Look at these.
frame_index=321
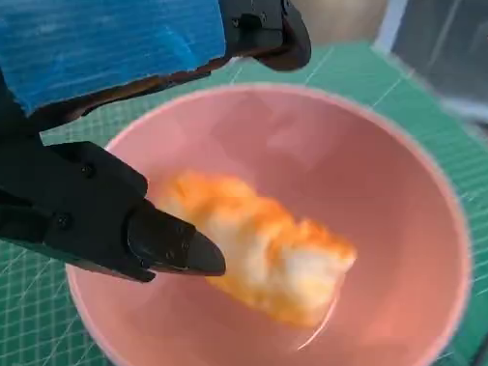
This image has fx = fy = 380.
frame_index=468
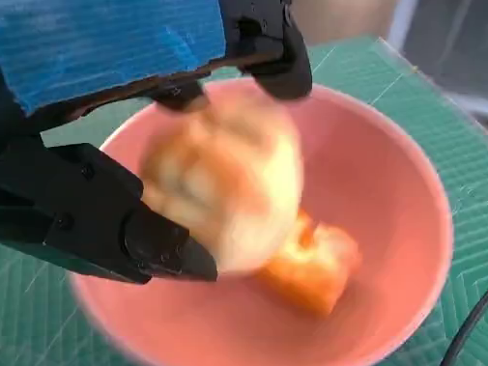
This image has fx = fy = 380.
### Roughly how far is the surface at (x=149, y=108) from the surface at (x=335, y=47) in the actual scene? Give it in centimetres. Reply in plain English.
It's about 35.3 centimetres.

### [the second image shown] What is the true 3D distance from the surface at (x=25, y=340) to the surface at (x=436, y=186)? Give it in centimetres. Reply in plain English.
Estimated: 26.8 centimetres.

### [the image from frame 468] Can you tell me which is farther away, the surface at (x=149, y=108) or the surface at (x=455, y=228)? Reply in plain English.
The surface at (x=455, y=228) lies farther out.

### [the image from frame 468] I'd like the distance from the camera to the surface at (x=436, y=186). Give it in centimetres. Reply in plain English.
Close to 20.5 centimetres.

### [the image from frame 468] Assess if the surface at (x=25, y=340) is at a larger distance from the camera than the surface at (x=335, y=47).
No.

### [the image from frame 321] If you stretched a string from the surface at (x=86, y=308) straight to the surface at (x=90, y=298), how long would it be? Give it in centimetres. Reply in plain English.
It's about 0.8 centimetres.

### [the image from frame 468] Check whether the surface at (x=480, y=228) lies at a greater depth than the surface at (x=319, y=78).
No.

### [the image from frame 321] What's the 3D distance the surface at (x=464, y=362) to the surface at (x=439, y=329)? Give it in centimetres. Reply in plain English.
Straight line: 10.6 centimetres.

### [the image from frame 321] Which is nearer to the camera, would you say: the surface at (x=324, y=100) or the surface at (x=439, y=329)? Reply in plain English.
The surface at (x=439, y=329) is closest.

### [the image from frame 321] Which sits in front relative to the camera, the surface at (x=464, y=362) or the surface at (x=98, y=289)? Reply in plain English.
That's the surface at (x=98, y=289).

